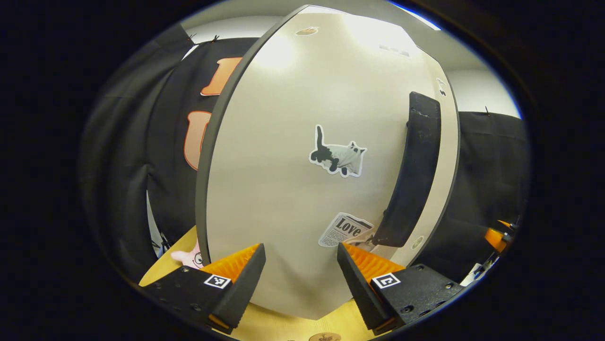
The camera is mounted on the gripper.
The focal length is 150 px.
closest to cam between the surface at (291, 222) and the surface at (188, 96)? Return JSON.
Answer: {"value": "surface at (291, 222)"}
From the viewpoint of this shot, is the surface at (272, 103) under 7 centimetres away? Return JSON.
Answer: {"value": false}
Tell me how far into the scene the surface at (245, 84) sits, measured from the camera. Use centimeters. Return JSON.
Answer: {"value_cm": 12.4}
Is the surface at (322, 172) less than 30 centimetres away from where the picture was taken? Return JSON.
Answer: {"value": true}
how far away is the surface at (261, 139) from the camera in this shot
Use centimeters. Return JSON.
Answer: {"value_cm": 13.5}
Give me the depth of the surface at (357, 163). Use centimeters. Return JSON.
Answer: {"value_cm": 14.0}
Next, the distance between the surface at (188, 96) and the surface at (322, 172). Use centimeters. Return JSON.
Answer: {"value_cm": 79.2}
